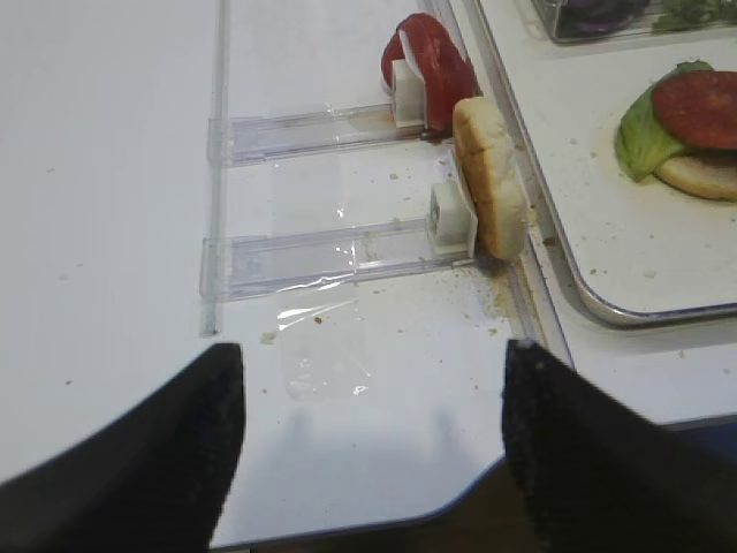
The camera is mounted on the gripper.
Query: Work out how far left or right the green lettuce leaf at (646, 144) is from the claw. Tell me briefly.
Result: Roughly 16.7 cm right.
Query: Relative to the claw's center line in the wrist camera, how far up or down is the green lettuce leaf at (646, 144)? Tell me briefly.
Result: Nudge it 0.4 cm up.
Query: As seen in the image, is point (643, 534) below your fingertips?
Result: Yes.
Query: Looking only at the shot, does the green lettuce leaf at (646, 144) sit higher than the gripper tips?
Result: Yes.
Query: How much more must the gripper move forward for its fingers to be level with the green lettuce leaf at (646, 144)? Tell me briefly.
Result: 23.6 cm ahead.
